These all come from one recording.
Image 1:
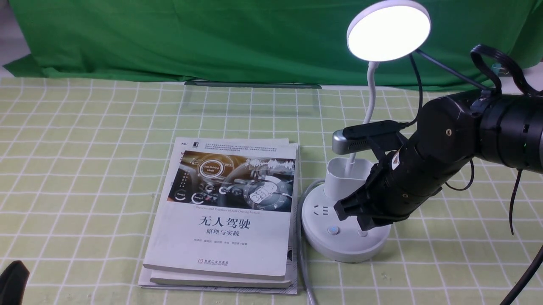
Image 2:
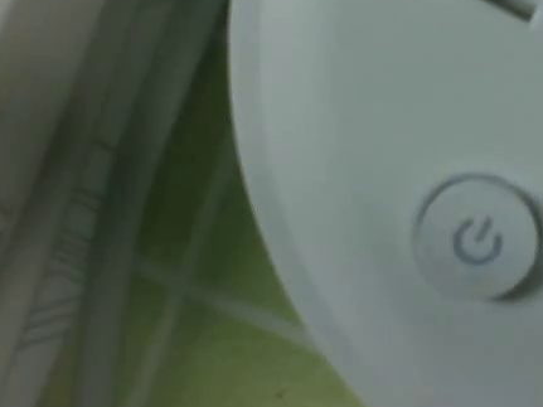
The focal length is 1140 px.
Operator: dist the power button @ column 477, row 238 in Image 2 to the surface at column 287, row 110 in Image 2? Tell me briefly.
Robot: Around 30mm, point to point.
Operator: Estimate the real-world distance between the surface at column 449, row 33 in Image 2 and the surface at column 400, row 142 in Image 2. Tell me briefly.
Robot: Straight line: 16mm.
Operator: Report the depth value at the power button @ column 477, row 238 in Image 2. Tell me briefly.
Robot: The depth is 145mm.
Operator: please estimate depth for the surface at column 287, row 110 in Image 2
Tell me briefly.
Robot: Approximately 152mm.
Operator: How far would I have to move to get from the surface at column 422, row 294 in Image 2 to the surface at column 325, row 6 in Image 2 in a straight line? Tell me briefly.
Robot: The distance is about 40mm.
